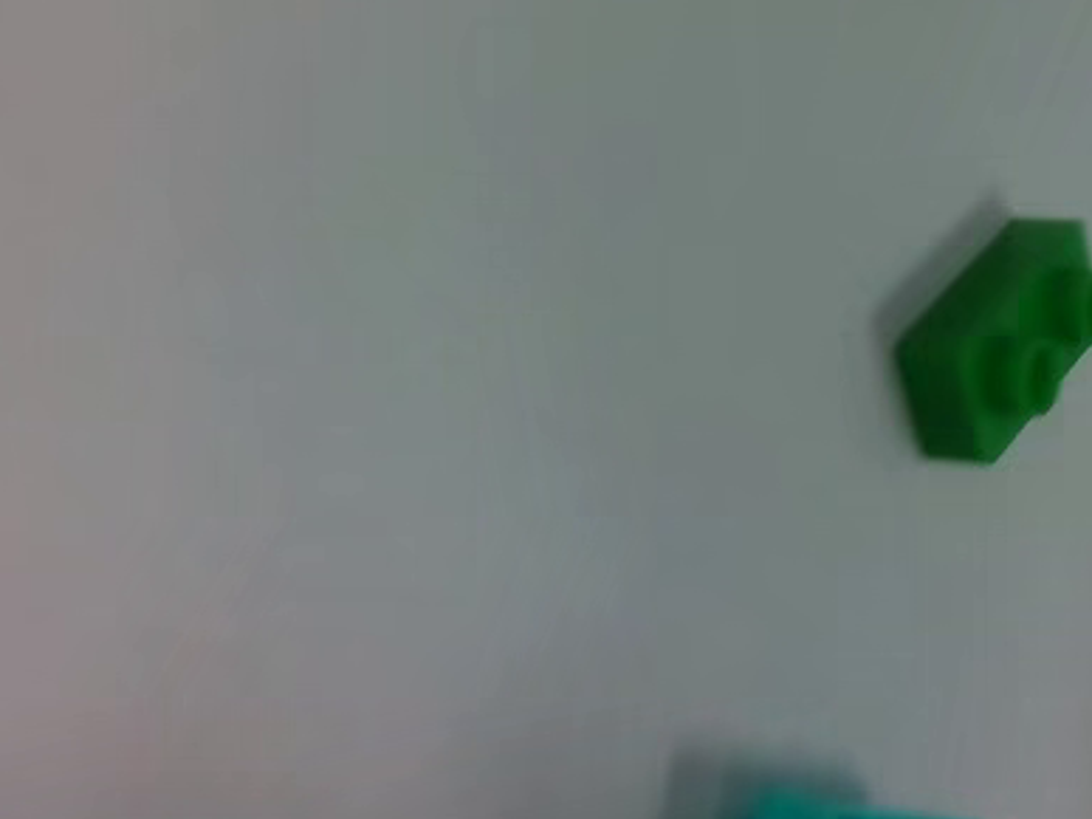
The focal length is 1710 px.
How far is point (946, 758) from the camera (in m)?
0.207
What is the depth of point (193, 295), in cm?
12.3
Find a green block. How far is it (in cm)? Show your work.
Position in the image: (986, 360)
Edge pixels: (948, 286), (1058, 392)
Apparent span = √((1058 − 948)² + (392 − 286)²) = 153 px
Real span ≈ 1.8 cm
Distance from the camera = focal length × real span ÷ apparent span = 1710 × 1.8 ÷ 153 = 20.1 cm
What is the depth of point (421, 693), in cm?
14.1
